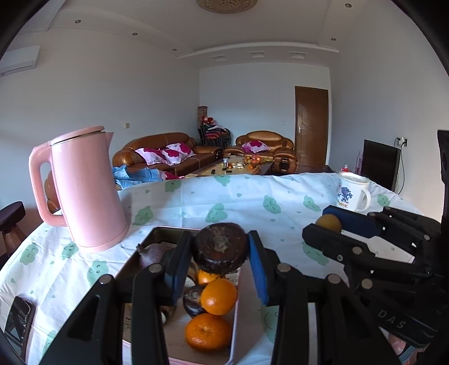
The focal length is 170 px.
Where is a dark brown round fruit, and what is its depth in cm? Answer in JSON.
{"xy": [220, 245], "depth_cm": 10.4}
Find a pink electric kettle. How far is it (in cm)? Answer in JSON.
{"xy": [77, 156], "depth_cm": 20.8}
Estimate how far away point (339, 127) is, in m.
2.923
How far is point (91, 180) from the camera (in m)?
0.238
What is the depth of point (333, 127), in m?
3.288
